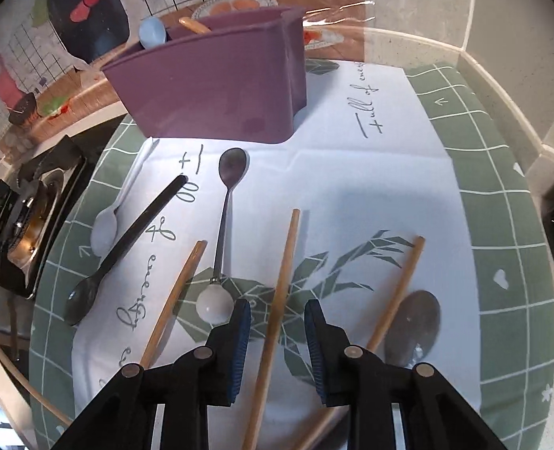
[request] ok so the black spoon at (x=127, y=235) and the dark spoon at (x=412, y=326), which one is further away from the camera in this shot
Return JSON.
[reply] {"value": "black spoon"}
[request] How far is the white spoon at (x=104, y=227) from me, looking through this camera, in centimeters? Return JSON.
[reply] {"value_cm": 18.3}
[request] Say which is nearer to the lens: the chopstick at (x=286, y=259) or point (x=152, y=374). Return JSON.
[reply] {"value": "point (x=152, y=374)"}
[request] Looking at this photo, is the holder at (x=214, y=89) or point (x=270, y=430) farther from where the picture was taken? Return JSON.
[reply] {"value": "holder at (x=214, y=89)"}
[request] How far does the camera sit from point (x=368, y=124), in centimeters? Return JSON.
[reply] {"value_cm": 19.9}
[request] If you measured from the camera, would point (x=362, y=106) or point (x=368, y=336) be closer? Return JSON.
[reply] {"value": "point (x=368, y=336)"}
